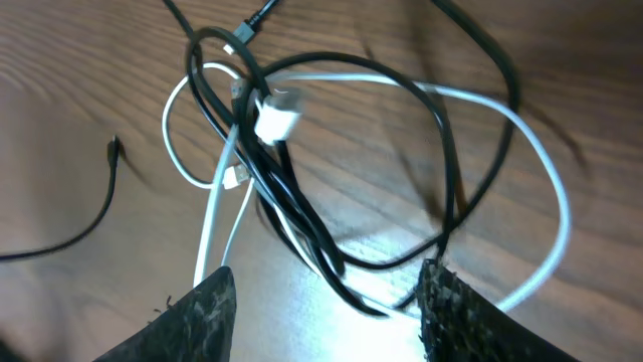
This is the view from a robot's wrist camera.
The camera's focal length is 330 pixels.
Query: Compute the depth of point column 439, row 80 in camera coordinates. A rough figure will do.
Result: ~171 mm
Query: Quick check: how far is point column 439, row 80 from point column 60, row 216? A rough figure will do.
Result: ~421 mm
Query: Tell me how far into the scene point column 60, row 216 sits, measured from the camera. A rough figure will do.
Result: ~370 mm
